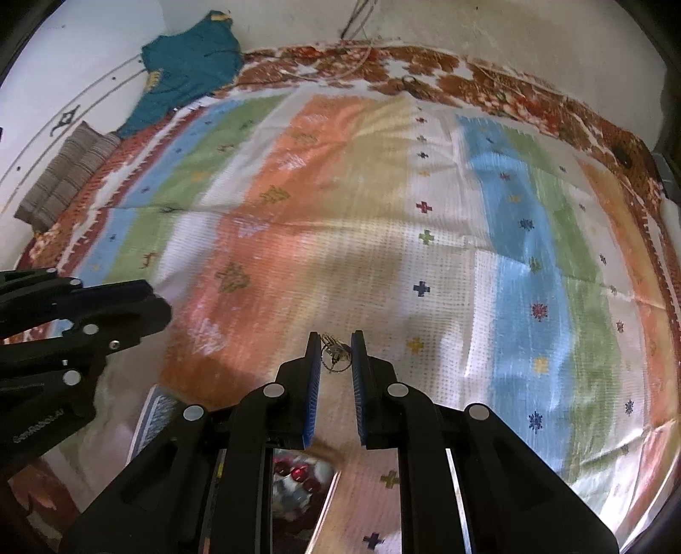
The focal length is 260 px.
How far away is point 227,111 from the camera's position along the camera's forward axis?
1.567ft

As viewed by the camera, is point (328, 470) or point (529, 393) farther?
point (529, 393)

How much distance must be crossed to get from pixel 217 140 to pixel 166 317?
1.412 feet

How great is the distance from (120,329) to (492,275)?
0.974 ft

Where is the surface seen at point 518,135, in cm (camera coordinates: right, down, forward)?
(38.6, -31.0, 40.6)

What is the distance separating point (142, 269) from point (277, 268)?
0.188 metres

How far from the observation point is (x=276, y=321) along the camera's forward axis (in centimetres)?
23.5

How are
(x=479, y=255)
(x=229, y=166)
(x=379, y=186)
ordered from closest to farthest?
(x=479, y=255), (x=379, y=186), (x=229, y=166)

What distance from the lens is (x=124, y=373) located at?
0.193 metres

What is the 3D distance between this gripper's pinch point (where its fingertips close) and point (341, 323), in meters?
0.103

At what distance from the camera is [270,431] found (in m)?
0.064

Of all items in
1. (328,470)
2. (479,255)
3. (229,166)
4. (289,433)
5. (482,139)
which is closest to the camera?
(289,433)

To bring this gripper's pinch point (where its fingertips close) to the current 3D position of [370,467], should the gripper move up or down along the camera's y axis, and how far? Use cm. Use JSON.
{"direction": "down", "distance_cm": 10.9}

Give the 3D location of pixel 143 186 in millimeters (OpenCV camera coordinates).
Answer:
(-364, -171, 361)

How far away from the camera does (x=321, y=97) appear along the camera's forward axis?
18.25 inches

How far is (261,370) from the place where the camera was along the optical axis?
0.696 ft

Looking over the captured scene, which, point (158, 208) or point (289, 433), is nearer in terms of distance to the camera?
point (289, 433)

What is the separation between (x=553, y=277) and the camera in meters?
0.236

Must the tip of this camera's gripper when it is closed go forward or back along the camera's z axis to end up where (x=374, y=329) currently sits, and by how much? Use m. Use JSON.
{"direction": "forward", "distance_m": 0.097}

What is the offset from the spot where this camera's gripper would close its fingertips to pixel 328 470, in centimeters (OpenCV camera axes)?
(-1.0, 10.5, 2.6)

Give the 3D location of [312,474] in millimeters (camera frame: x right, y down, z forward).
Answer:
(-20, 146, 155)

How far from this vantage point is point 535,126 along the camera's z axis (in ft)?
1.454

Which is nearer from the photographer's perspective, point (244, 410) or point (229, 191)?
point (244, 410)

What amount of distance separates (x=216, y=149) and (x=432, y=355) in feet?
1.495

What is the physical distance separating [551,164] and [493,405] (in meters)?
0.489

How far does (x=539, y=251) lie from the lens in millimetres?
252

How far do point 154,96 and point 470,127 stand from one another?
2.941 ft
